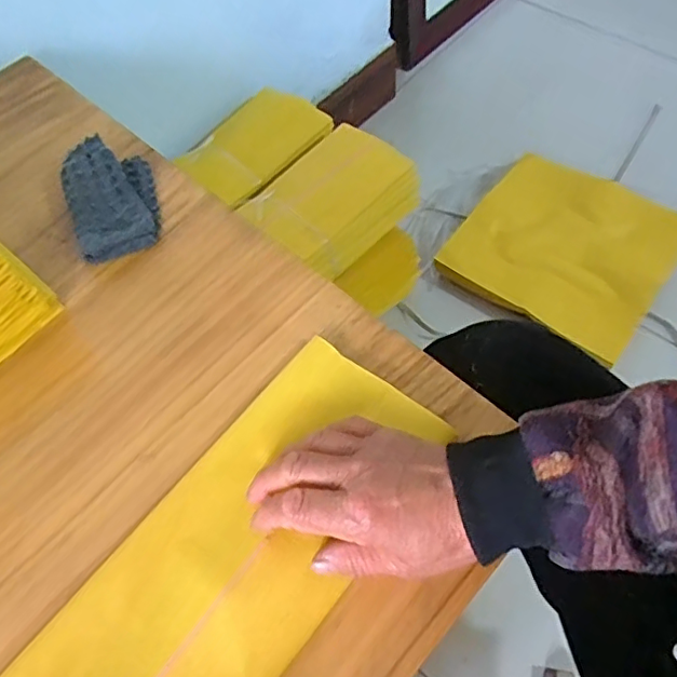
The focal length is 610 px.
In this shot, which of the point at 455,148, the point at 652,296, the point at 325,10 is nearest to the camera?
the point at 652,296

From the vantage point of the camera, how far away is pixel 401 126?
4.860ft

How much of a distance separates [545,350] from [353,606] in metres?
0.235

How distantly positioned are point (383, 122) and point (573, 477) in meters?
1.324

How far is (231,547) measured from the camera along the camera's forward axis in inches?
14.45

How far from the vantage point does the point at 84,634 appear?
0.354 m

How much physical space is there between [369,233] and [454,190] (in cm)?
32.4

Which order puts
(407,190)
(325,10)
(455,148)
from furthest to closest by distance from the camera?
(455,148), (325,10), (407,190)

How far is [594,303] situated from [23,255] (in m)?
0.770

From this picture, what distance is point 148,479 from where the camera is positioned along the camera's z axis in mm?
407

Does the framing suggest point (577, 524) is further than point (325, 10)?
No

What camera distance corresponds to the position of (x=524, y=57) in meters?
1.306

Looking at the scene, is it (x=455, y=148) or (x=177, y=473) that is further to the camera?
(x=455, y=148)

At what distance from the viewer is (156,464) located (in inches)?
16.25

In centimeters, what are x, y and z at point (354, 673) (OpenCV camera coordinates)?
(0.9, 18.9, 34.3)

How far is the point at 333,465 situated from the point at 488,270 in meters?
0.661

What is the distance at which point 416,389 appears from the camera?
1.364 ft

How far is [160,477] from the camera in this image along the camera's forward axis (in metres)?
0.407

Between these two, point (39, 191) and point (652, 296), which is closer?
point (39, 191)

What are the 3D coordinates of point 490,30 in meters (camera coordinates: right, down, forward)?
(0.326, -0.659, 1.294)

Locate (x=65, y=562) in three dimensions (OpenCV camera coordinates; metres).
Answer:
(-0.172, 0.141, 0.383)

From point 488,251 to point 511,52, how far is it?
2.028 feet

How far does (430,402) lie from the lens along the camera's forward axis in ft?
1.348
